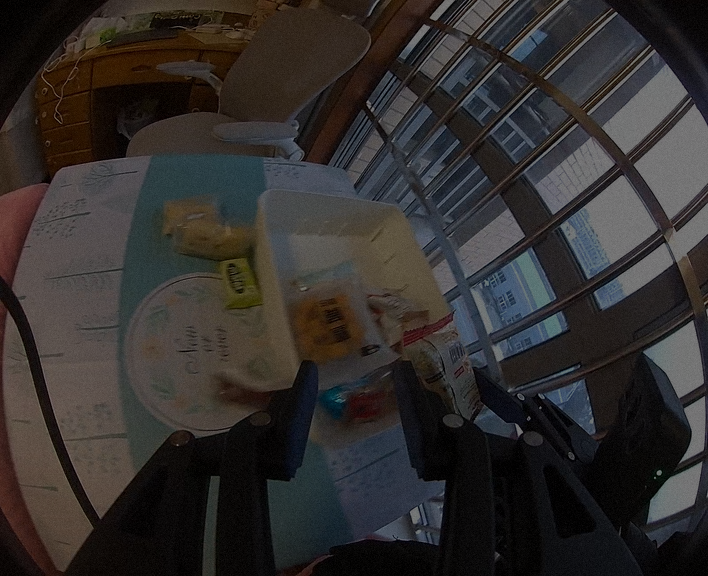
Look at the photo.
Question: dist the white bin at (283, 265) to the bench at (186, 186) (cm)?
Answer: 22.8 centimeters

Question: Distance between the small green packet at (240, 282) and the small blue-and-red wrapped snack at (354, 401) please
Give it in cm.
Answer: 20.4 centimeters

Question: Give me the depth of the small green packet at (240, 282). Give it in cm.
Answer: 33.0 centimeters

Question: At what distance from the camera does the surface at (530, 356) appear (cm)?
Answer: 40.1 centimeters

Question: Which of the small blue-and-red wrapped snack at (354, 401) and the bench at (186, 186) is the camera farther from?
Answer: the bench

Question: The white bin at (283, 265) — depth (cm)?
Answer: 39.1 centimeters

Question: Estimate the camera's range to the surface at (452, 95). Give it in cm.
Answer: 48.8 centimeters

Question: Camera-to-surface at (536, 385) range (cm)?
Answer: 37.2 centimeters

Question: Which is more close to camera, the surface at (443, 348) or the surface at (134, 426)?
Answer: the surface at (443, 348)

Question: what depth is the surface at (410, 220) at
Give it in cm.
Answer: 63.0 centimeters

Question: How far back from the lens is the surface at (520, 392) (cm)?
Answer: 39.4 centimeters

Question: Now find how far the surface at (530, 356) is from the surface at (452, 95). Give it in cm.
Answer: 60.3 centimeters

